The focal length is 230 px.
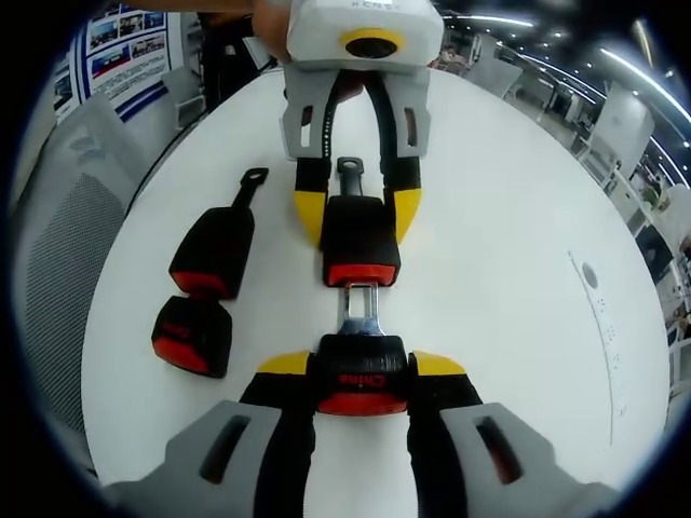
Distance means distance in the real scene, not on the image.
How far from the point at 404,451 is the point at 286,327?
112mm

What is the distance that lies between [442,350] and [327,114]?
17.3 centimetres

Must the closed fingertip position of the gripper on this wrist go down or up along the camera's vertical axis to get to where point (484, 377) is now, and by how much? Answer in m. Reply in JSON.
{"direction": "down", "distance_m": 0.024}

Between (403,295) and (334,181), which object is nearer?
(403,295)

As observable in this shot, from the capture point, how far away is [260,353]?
129 mm

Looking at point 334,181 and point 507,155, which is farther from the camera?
point 507,155

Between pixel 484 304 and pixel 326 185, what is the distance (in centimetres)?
15.2

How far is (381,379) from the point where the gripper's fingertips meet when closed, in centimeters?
2.6

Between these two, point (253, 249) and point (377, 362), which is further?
point (253, 249)

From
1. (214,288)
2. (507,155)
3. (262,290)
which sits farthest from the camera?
(507,155)

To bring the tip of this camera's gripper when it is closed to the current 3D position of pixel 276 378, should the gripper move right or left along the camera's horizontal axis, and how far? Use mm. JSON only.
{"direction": "left", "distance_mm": 35}

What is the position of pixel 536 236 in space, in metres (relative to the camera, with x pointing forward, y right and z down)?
(0.212, 0.222, -0.026)

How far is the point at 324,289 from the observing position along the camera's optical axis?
0.159m

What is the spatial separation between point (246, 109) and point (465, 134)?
0.429 m

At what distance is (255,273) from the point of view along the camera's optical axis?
0.161 metres

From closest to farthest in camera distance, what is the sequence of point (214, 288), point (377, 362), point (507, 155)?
point (377, 362) < point (214, 288) < point (507, 155)

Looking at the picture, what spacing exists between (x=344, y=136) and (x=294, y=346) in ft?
0.876

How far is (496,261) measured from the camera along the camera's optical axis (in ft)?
0.610

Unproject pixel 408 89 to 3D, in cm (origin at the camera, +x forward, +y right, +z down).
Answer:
(11.7, 3.7, -11.1)

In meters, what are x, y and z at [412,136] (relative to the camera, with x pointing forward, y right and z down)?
(0.140, 0.042, -0.085)

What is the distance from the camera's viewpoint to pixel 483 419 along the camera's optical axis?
0.052 m

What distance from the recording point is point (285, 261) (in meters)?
0.170

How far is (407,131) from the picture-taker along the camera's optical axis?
13.5 centimetres

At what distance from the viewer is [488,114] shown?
0.452 metres

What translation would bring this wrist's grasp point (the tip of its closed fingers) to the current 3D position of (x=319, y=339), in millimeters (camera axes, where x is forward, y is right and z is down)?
(13, -26, -10)

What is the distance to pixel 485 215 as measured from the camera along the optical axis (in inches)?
8.57
